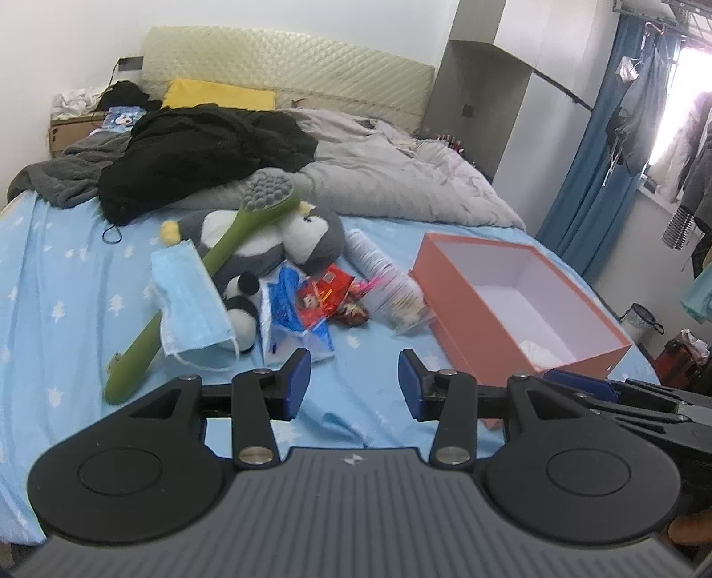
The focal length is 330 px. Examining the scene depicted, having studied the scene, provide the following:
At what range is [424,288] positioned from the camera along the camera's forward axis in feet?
1.926

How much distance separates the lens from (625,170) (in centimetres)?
159.8

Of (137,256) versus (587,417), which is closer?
(587,417)

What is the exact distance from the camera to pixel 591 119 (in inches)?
70.20

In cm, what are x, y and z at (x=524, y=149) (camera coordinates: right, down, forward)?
(112.1, -85.0, 188.7)

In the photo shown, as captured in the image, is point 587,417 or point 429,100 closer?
point 587,417

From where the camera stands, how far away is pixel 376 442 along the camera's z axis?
342 millimetres

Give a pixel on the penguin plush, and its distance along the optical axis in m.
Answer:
[284,242], 0.536 m

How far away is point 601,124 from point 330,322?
8.168 feet

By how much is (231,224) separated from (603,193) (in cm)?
238.3

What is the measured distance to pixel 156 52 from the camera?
4.355 feet

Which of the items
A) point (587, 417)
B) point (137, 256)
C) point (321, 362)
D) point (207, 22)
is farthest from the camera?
point (207, 22)

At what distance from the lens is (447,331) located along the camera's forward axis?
512 mm

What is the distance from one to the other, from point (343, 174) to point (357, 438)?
648 mm

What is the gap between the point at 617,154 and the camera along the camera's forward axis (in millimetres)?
1407

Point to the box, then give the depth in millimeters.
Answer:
[485, 311], 430 millimeters

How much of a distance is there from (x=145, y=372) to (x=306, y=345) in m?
0.213

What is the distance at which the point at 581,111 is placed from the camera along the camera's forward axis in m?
1.759

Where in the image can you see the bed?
(67, 283)

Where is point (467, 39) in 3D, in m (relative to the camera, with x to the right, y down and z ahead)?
(0.681, -1.452, 1.558)

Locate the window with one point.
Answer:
(680, 85)
